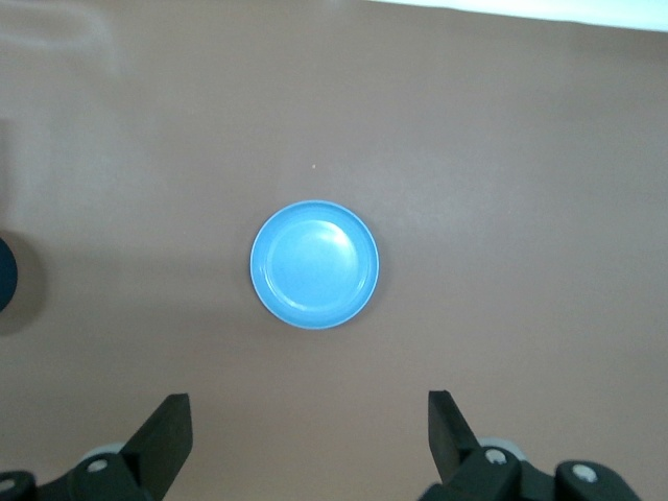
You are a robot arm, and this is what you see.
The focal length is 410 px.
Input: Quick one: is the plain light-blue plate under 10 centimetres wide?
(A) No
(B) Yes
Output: (A)
